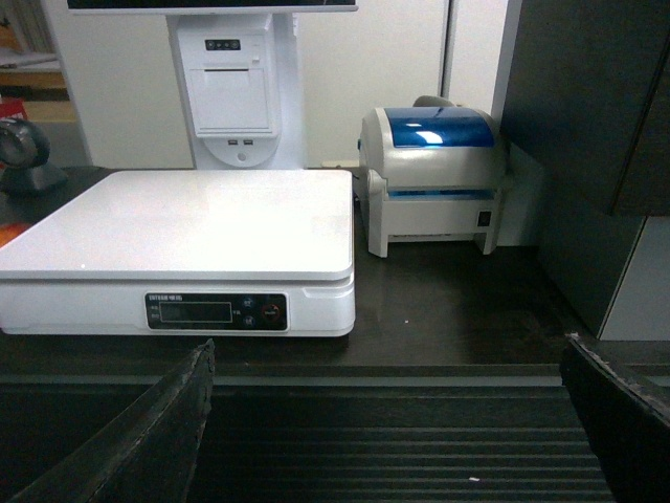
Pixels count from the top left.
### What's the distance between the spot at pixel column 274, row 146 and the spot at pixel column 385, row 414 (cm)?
43.4

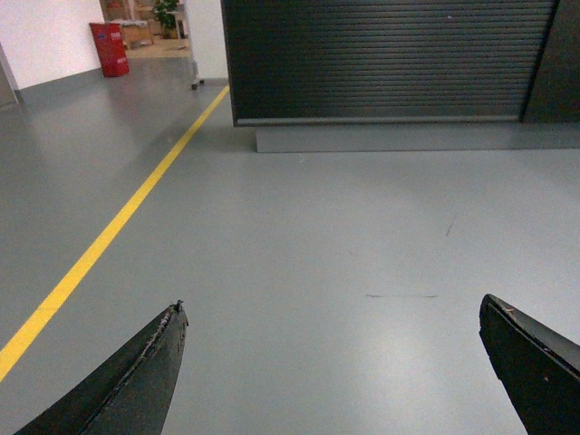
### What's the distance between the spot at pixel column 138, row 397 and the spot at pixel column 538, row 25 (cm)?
181.5

